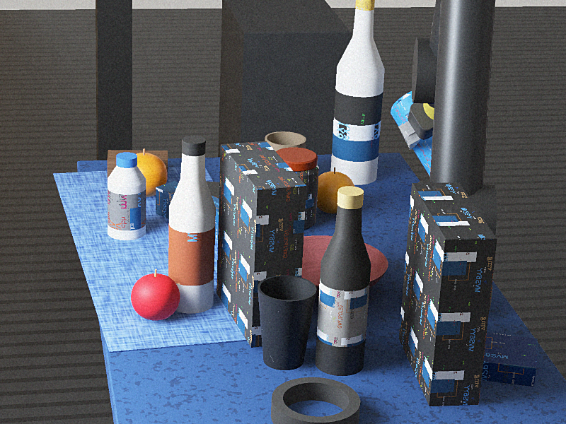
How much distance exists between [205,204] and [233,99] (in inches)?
73.00

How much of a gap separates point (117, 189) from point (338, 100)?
0.428 meters

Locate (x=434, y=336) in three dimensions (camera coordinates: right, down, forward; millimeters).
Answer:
(175, 143, 1640)

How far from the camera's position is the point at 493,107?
540.0 cm

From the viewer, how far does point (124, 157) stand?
2038 millimetres

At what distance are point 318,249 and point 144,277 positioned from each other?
0.969 feet

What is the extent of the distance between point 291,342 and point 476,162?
0.349 metres

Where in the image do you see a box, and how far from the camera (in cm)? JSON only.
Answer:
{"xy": [256, 228], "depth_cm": 171.7}

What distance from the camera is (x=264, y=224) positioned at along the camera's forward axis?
67.64 inches

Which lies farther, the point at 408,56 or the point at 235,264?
the point at 408,56

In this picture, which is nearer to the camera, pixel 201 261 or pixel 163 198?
pixel 201 261

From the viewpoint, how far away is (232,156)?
1794mm

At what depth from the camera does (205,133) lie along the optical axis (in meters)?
4.988

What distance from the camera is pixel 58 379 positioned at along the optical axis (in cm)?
337.4

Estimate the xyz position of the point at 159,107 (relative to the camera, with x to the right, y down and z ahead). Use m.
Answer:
(-0.454, -0.386, 5.232)

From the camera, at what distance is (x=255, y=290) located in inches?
68.90

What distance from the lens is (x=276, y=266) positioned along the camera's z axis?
68.74 inches

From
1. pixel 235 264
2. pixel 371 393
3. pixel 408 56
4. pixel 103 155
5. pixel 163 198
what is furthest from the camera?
pixel 408 56
